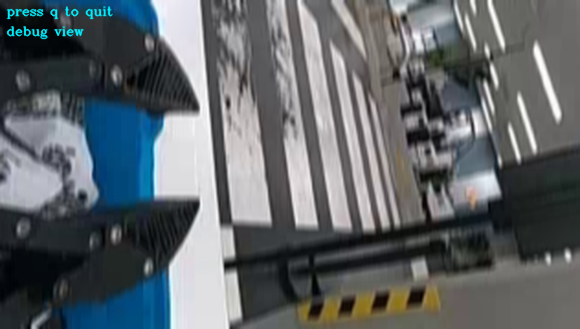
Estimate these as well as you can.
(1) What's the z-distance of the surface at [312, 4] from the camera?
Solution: It's roughly 4.25 metres from the lens.
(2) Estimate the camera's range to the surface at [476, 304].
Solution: Looks like 1.92 metres.
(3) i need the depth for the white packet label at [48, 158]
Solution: That's 0.26 metres.
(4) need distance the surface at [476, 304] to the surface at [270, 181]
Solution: Roughly 1.29 metres.
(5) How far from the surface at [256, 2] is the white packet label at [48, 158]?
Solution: Roughly 2.77 metres in a straight line.
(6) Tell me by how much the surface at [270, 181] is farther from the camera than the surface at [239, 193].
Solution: It's 0.35 metres deeper.
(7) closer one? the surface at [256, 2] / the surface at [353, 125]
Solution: Should be the surface at [256, 2].
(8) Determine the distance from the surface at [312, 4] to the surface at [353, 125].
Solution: Roughly 1.42 metres.
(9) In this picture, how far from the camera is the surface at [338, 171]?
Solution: 3.73 metres or so.
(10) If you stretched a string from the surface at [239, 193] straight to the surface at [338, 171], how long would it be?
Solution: About 1.83 metres apart.
